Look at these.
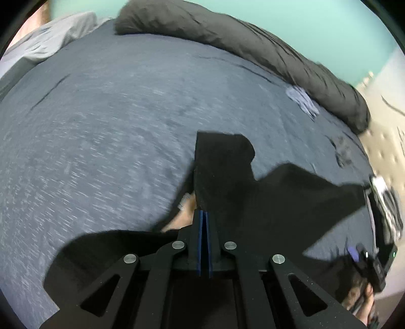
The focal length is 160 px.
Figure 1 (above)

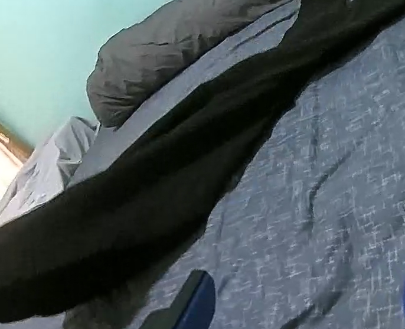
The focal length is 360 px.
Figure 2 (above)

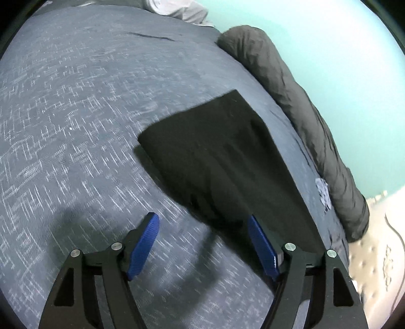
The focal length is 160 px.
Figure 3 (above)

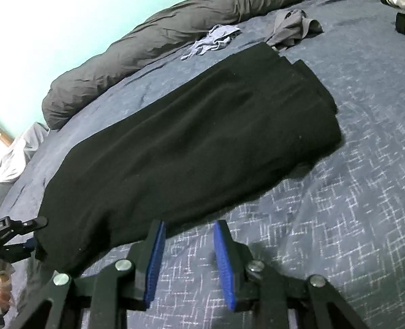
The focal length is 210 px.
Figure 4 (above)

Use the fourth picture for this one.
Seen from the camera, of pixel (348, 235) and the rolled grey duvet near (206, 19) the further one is the rolled grey duvet near (206, 19).
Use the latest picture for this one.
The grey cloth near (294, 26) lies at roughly 33 centimetres from the camera.
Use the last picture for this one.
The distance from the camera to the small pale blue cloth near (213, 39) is 58 centimetres.
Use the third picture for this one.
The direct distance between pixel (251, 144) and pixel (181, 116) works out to 12 centimetres.
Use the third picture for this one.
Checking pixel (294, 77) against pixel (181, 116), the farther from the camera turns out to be pixel (294, 77).
